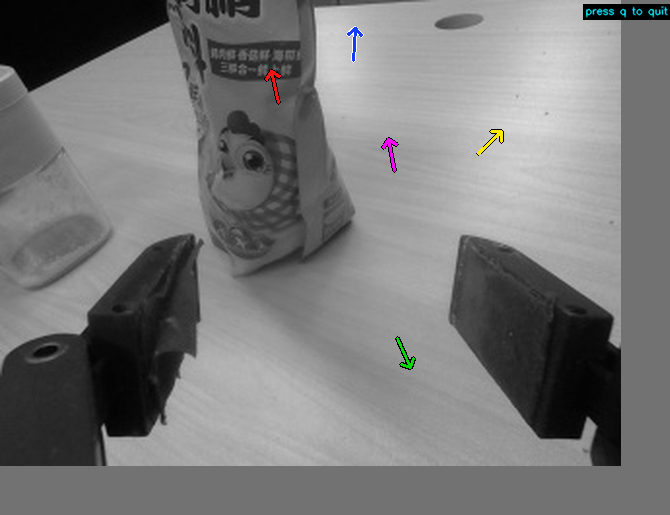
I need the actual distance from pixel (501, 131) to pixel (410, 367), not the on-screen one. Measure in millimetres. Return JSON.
{"result_mm": 191}
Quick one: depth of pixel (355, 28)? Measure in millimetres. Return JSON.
{"result_mm": 510}
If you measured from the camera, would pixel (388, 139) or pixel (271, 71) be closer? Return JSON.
{"result": "pixel (271, 71)"}
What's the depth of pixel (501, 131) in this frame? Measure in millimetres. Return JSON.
{"result_mm": 292}
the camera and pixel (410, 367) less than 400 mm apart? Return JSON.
{"result": true}
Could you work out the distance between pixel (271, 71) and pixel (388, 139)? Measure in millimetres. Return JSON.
{"result_mm": 185}
